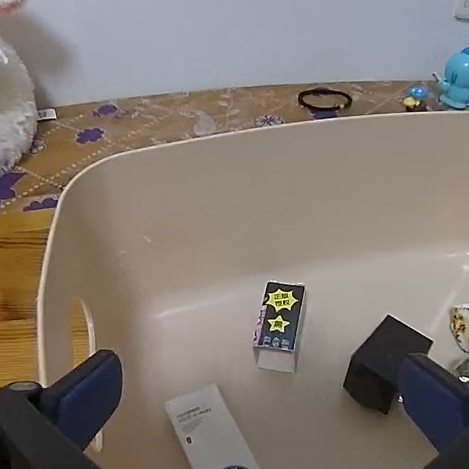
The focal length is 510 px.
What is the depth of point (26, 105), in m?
0.482
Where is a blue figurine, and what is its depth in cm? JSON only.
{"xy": [463, 78], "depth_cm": 54.9}
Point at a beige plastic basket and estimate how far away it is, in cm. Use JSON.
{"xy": [400, 145], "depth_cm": 31.2}
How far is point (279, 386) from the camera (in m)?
0.297
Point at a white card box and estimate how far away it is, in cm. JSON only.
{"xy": [212, 436], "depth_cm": 25.3}
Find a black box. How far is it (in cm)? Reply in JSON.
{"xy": [382, 361], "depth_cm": 26.7}
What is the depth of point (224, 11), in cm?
53.7
